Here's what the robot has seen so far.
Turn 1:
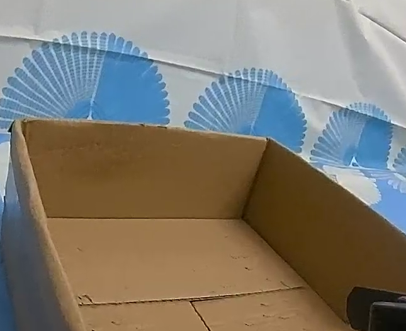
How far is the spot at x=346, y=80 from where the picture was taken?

94.5 cm.

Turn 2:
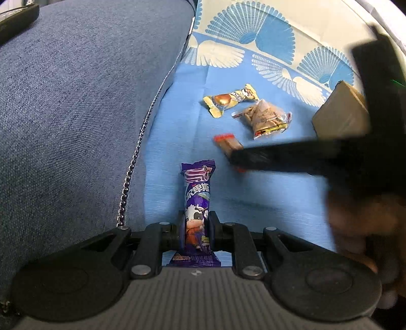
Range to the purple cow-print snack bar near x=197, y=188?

16.0 cm.

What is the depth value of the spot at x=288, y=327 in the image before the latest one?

38.4 cm.

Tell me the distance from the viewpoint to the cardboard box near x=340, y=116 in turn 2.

27.9 cm.

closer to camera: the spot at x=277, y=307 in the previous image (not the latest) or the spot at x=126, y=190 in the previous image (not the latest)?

The spot at x=277, y=307 in the previous image (not the latest).

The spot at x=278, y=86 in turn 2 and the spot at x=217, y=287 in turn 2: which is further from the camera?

The spot at x=278, y=86 in turn 2.

